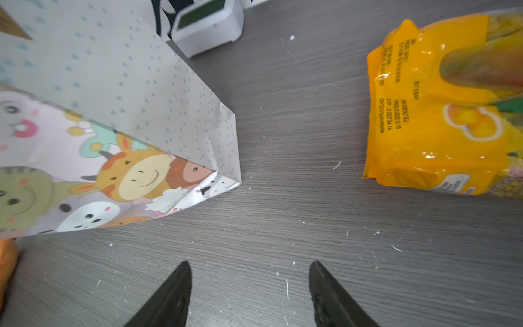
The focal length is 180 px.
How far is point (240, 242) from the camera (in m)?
0.229
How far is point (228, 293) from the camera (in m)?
0.216
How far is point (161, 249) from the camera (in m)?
0.276
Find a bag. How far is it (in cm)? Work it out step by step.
Position in the image: (445, 70)
Edges: (443, 20), (443, 191)
Size in the image = 191 - 20 = 171 px
Real size ≈ 13.0 cm
Distance = focal length * real size / size in the image = 180 * 13.0 / 171 = 13.7 cm
